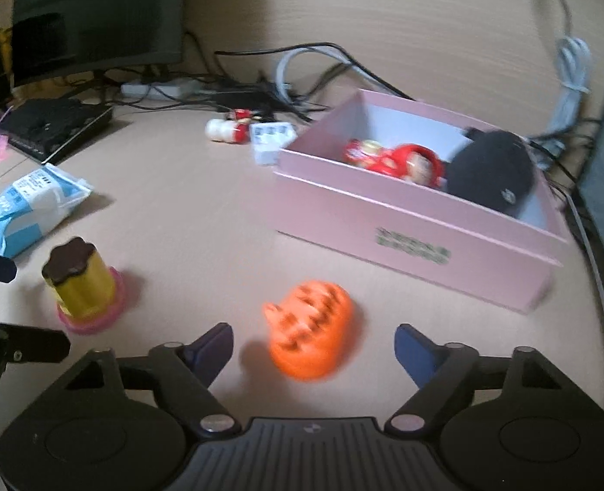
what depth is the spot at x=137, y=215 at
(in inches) Close to 9.9 inches.
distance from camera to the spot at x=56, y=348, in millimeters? Somewhere near 121 millimeters.
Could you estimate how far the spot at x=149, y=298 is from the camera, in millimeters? Estimated at 188 millimeters.
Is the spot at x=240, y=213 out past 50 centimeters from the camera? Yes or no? No
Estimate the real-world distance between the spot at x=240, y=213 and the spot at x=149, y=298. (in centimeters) The distance is about 10.0 centimeters.
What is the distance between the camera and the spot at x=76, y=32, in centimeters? I'd say 38.5 centimeters.
